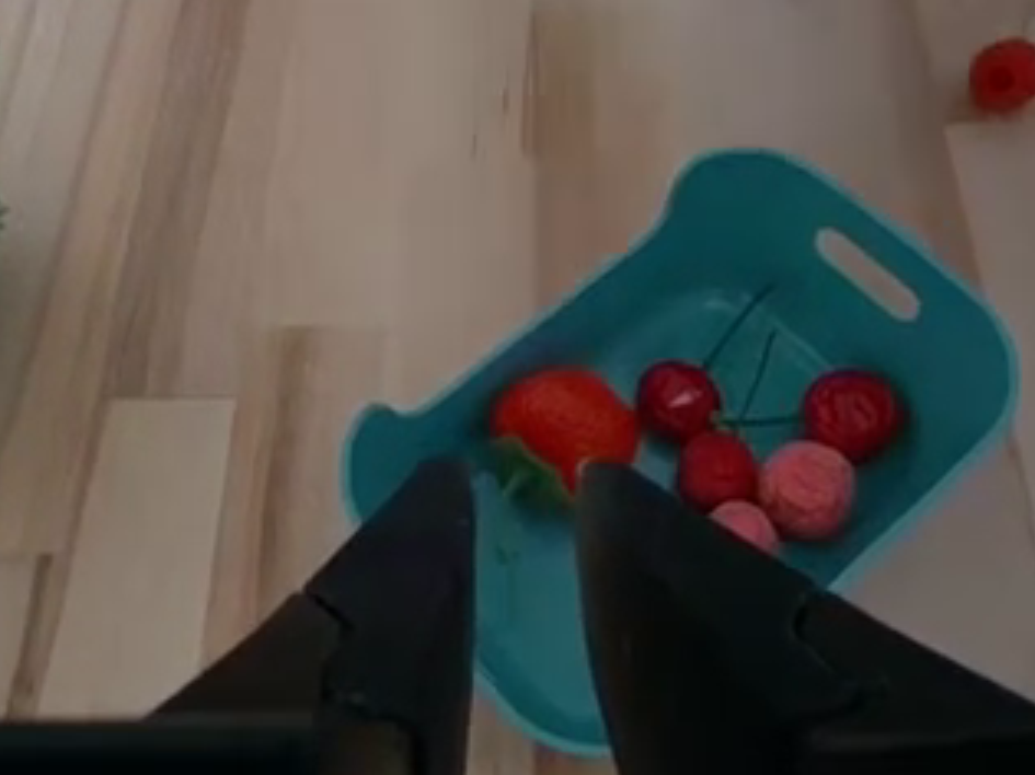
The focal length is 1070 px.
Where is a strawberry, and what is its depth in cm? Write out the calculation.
Position in the image: (560, 415)
Endpoints: (503, 449), (632, 411)
Size in the image = √((632 - 503)² + (449 - 411)²) = 134 px
Physical size ≈ 3.7 cm
Depth = focal length · physical size / size in the image = 1070 · 3.7 / 134 = 29.5 cm
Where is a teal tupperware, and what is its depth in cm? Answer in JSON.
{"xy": [757, 218], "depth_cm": 31.2}
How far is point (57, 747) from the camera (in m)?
0.04
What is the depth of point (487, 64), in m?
0.39
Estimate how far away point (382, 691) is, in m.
0.06
